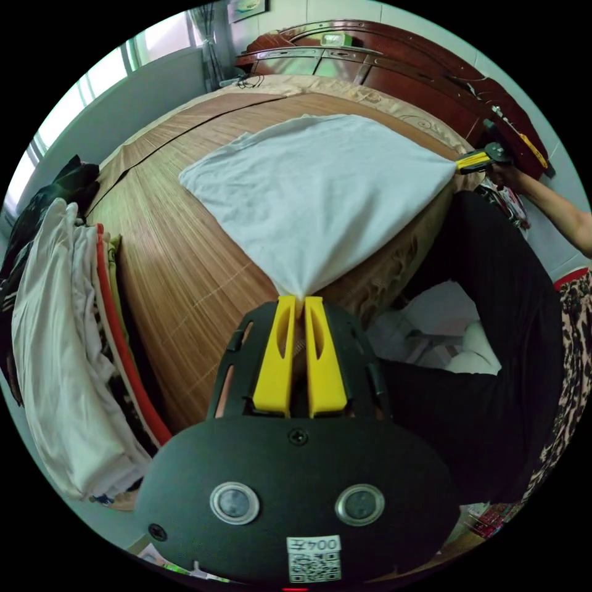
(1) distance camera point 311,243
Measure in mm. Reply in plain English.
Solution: Measured from the camera, point 311,243 is 261 millimeters away.
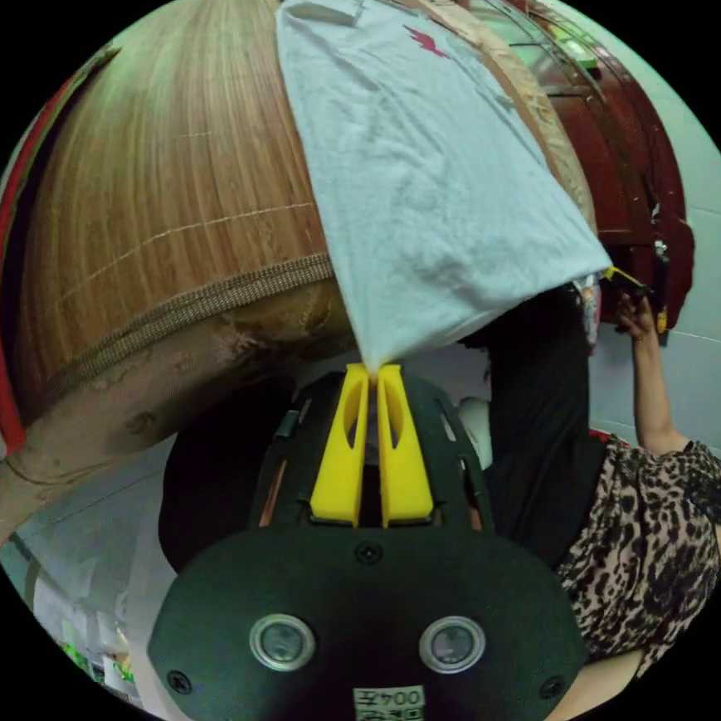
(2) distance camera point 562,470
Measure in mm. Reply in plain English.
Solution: Measured from the camera, point 562,470 is 296 millimeters away.
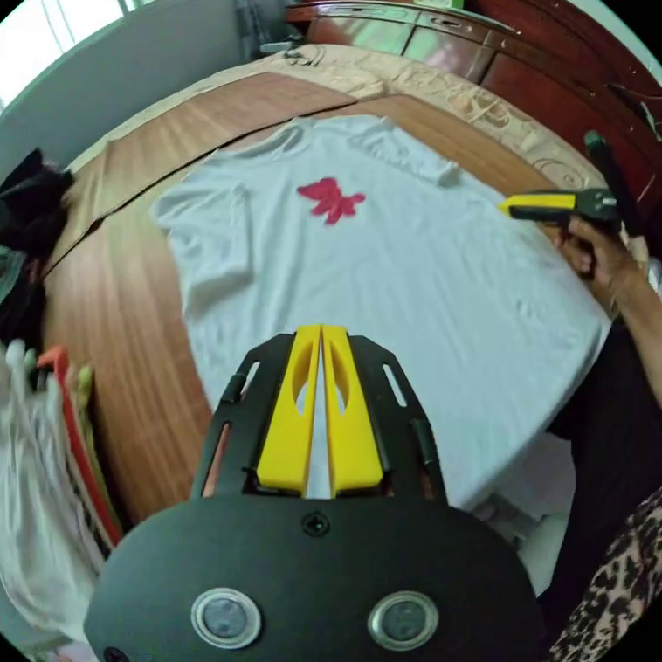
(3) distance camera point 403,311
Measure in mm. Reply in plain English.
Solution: Measured from the camera, point 403,311 is 368 millimeters away.
